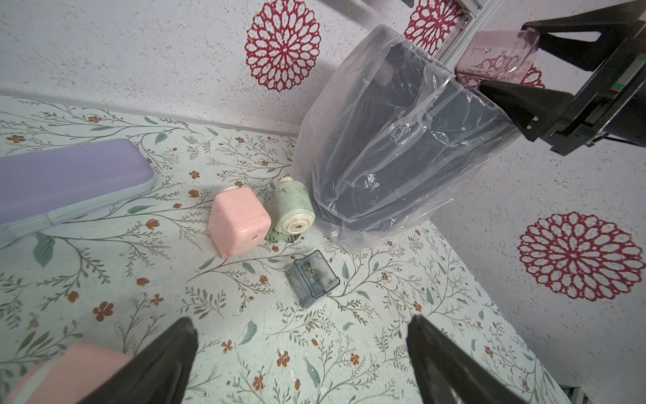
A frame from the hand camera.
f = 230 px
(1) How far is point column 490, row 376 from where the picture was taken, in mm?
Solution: 64 mm
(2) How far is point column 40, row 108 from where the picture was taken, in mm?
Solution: 330 mm
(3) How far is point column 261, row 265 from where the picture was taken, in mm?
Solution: 328 mm
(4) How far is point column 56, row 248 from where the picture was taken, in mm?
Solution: 240 mm
